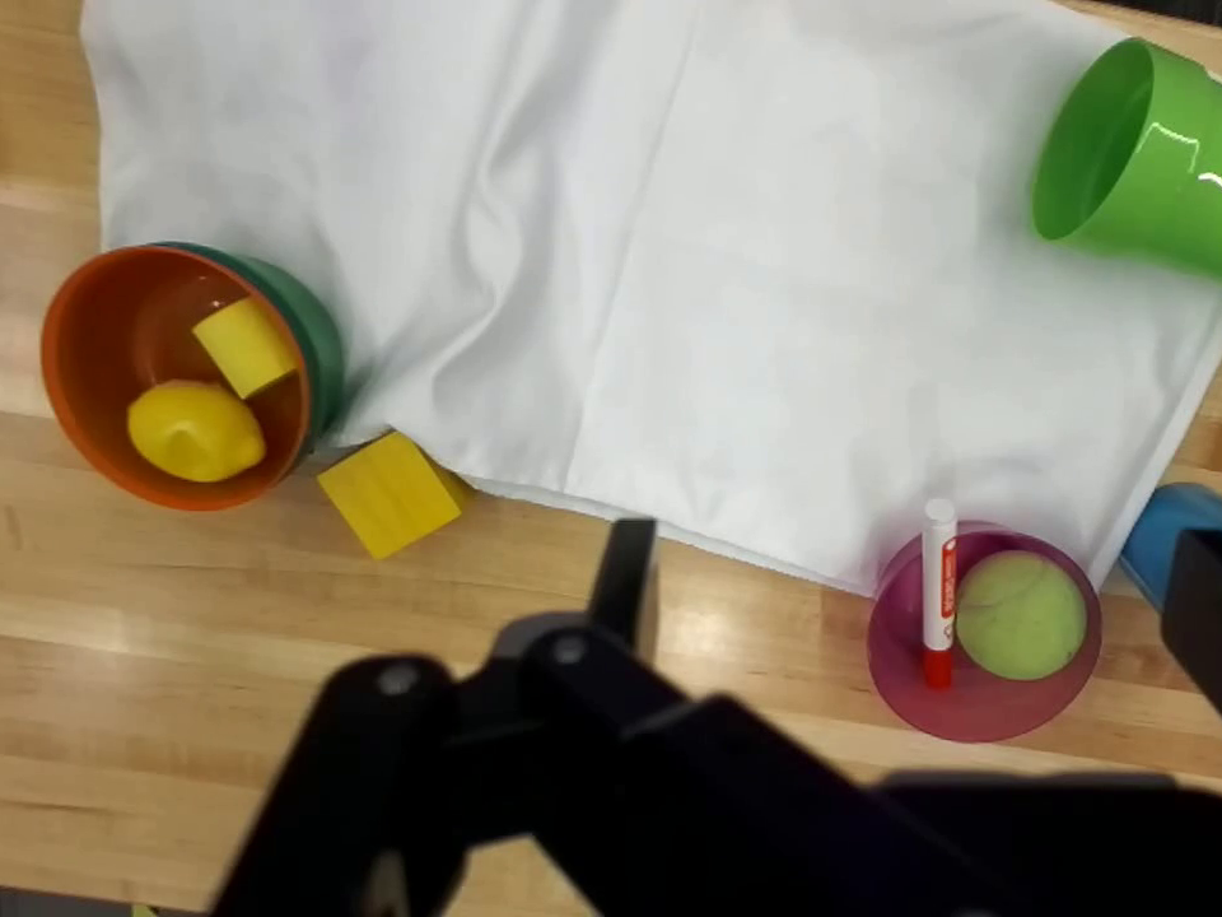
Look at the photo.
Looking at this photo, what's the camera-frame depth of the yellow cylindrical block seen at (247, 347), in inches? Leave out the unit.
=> 16.4
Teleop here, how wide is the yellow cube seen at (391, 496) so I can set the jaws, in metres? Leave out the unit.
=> 0.054
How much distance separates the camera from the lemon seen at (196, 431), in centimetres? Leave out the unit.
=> 42.5
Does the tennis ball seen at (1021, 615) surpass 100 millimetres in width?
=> no
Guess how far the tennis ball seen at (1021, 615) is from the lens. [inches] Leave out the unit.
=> 18.1
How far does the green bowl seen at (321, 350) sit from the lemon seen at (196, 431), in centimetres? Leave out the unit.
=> 6.7
